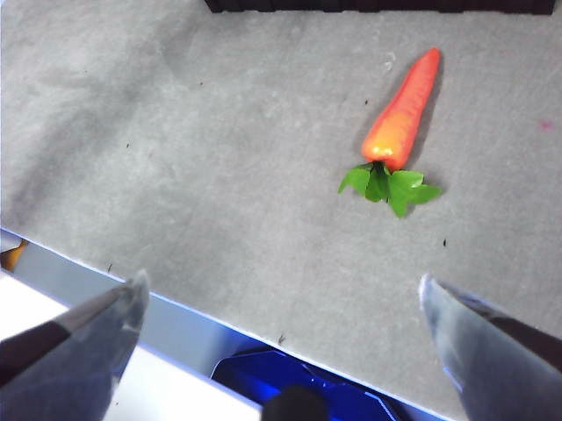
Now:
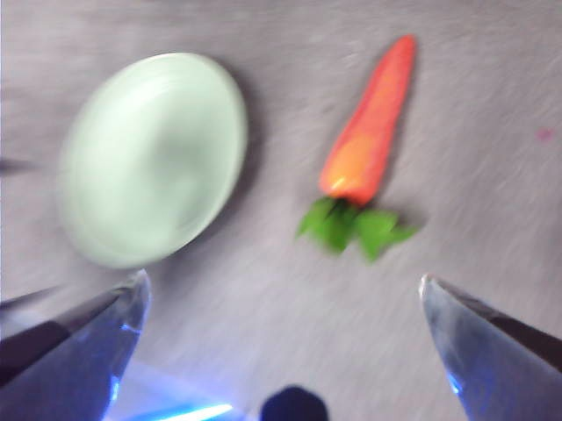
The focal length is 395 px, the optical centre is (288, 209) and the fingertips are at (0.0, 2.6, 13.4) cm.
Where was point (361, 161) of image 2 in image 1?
[396, 134]
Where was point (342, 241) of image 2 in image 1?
[378, 194]
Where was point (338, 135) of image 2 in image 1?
[375, 120]
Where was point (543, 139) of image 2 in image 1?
[544, 128]
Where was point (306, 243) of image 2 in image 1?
[344, 202]
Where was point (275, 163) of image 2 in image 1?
[320, 141]
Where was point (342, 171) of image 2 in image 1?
[380, 141]
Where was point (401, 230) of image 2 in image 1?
[430, 188]
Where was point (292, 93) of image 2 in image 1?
[336, 89]
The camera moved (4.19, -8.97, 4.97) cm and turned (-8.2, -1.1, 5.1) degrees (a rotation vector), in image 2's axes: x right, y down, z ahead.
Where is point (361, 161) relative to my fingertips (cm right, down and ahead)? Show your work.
In image 1: (396, 134)
Lens distortion: small
Corrected for the turn = (396, 134) rotated by (8.2, 1.1, -5.1) degrees = (399, 63)
Disparity in y = 63 - 161 = -98 px
Pixels from centre = 63 - 209 = -146 px
Depth = (focal length * move down - pixels from centre * move ahead) / disparity = (395 * (-8.97) - (-146) * 4.97) / (-98) = (-3543.15 - (-725.62)) / (-98) = -2817.53 / (-98) = 28.8 cm
Right of the camera = (x - centre x) * depth / focal length = (361 - 288) * 28.8 / 395 = 5.3 cm
Down from the camera = (y - centre y) * depth / focal length = (161 - 209) * 28.8 / 395 = -3.5 cm
From the fingertips = (right, down, depth) - fingertips = (5.3, -3.5, 28.8) - (0.0, 2.6, 13.4) = (5.3, -6.1, 15.4) cm
Would closing now pinch that exact spot? no
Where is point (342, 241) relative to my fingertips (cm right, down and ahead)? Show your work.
In image 1: (378, 194)
Lens distortion: small
Corrected for the turn = (378, 194) rotated by (8.2, 1.1, -5.1) degrees = (383, 128)
Disparity in y = 128 - 241 = -113 px
Pixels from centre = 128 - 209 = -81 px
Depth = (focal length * move down - pixels from centre * move ahead) / disparity = (395 * (-8.97) - (-81) * 4.97) / (-113) = (-3543.15 - (-402.57)) / (-113) = -3140.58 / (-113) = 27.8 cm
Right of the camera = (x - centre x) * depth / focal length = (342 - 288) * 27.8 / 395 = 3.8 cm
Down from the camera = (y - centre y) * depth / focal length = (241 - 209) * 27.8 / 395 = 2.3 cm
From the fingertips = (right, down, depth) - fingertips = (3.8, 2.3, 27.8) - (0.0, 2.6, 13.4) = (3.8, -0.3, 14.4) cm
Would closing now pinch that exact spot? no
